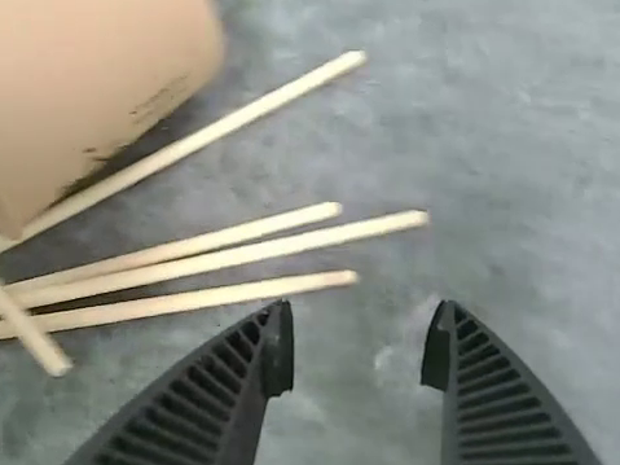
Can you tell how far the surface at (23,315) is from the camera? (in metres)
approx. 0.181 m
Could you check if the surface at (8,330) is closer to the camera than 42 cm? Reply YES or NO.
YES
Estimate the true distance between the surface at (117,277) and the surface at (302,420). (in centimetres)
approx. 7.6 cm
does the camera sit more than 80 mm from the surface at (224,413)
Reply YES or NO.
YES
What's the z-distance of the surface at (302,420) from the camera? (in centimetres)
approx. 19.5 cm
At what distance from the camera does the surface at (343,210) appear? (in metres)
approx. 0.219 m
